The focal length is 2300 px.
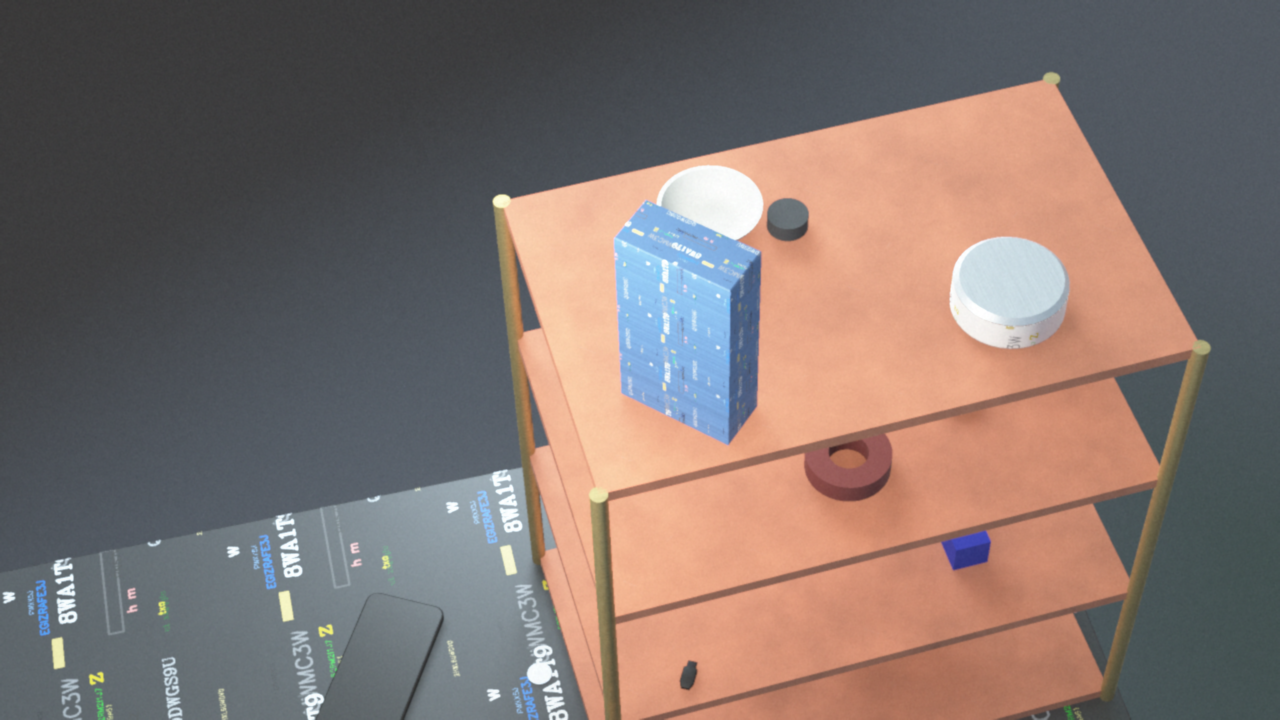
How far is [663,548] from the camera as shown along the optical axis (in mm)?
1782

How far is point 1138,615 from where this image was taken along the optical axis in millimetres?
3078

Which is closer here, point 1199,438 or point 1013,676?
point 1013,676

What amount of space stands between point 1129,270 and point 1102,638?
1421 mm

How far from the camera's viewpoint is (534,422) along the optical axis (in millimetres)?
3300

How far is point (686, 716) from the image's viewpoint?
2.065 meters

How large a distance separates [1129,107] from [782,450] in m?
2.183

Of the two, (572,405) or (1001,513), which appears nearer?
(572,405)

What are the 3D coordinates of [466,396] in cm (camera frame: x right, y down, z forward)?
(-25.1, 5.3, 333.1)

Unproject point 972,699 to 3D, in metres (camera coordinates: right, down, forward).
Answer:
(0.299, 0.305, 2.069)

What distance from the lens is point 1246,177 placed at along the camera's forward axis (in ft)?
11.678

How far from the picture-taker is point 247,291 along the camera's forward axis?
346.4cm

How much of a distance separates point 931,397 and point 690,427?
0.176m

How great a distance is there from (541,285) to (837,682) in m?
0.555

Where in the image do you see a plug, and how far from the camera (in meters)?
(688, 675), 1.895 meters

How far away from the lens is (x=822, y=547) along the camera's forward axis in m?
1.779

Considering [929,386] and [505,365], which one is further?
[505,365]

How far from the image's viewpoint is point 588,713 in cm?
206.9
